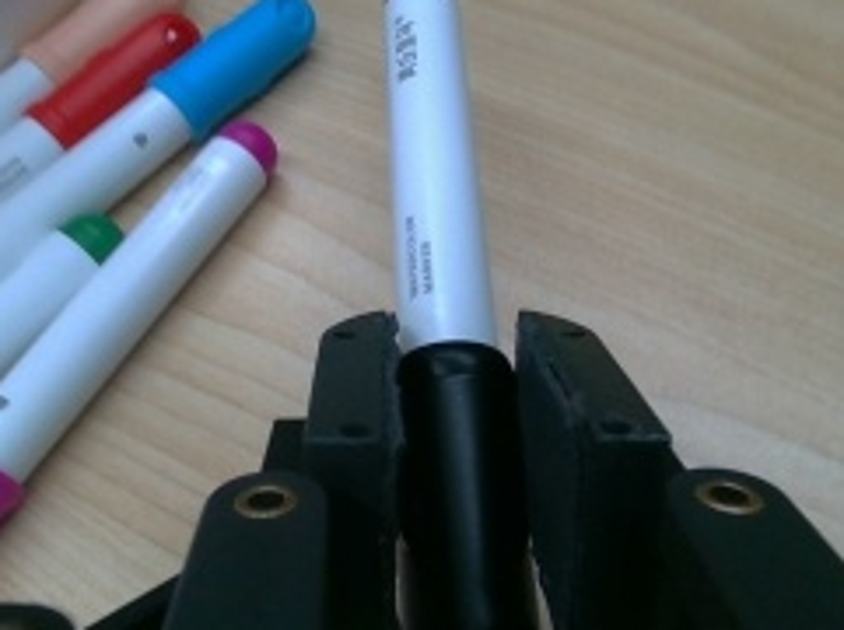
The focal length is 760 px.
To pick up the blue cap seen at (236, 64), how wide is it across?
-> 17 mm
